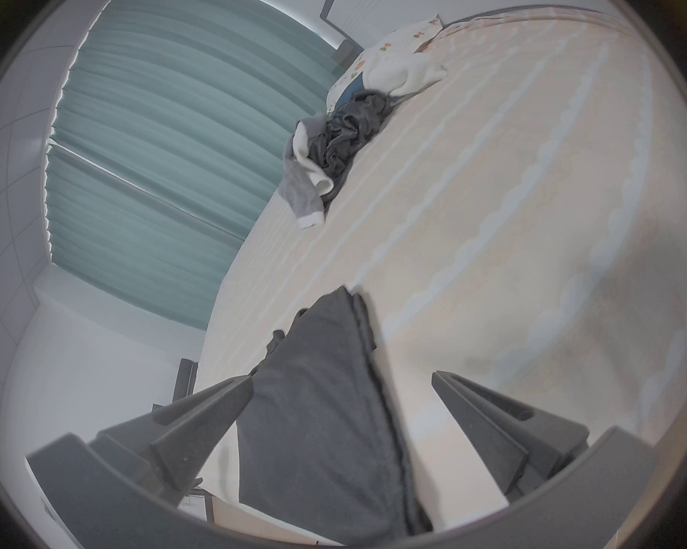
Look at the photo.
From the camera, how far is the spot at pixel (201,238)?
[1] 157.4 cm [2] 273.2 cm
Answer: 1
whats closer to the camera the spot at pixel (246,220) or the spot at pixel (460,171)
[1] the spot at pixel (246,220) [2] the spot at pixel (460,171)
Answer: 2
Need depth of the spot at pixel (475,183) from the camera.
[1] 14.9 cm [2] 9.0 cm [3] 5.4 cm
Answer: 1
